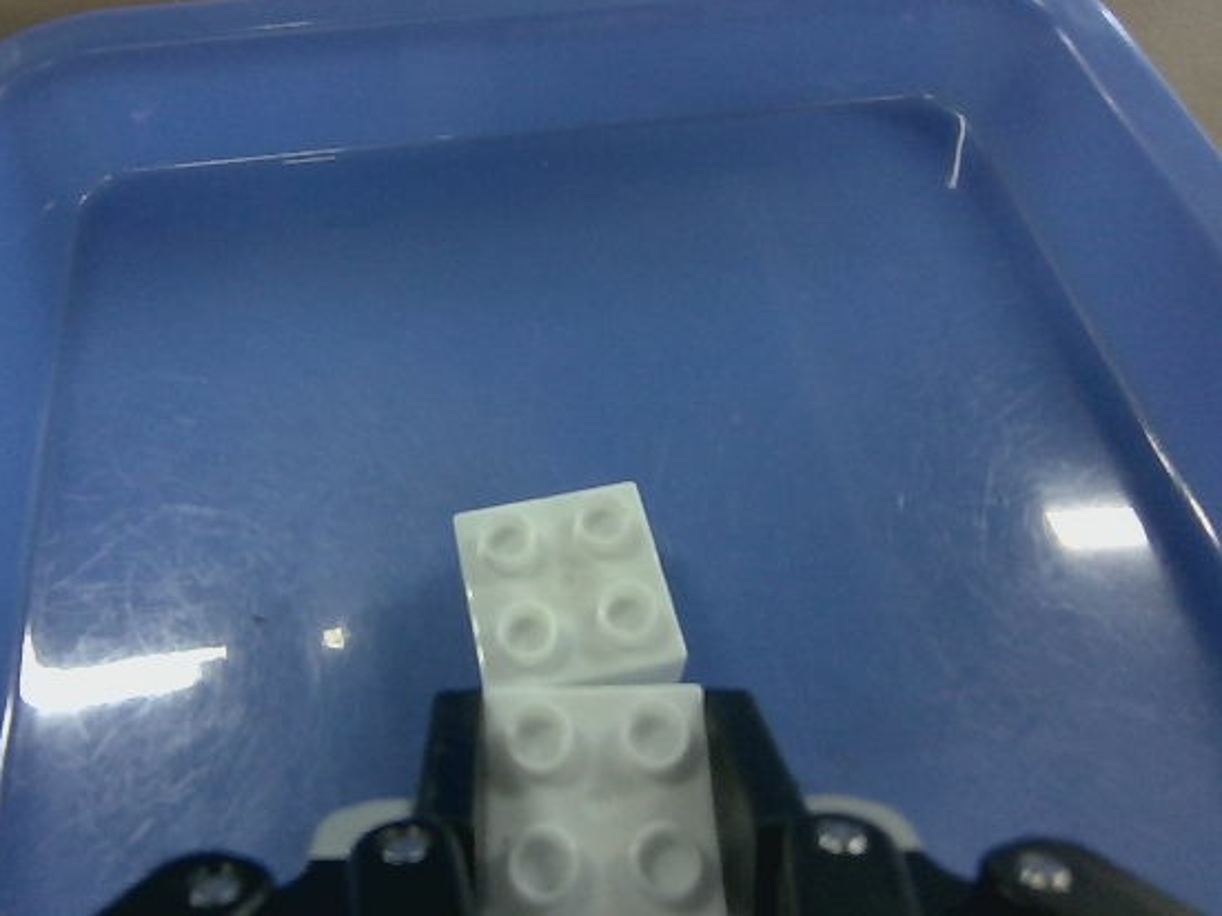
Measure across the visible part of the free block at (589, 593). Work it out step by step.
True span ≈ 3.2 cm
Edges: (471, 615), (665, 579)
Span in pixels = sqrt((665 - 471)^2 + (615 - 579)^2) = 197 px
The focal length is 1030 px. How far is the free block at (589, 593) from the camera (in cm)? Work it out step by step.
Distance = focal length * true span / span in pixels = 1030 * 3.2 / 197 = 16.7 cm
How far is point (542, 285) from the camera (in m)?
0.23
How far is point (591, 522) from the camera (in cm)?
17.1
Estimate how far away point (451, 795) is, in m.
0.13
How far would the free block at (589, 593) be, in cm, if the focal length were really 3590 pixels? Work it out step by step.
Distance = focal length * true span / span in pixels = 3590 * 3.2 / 197 = 58.3 cm
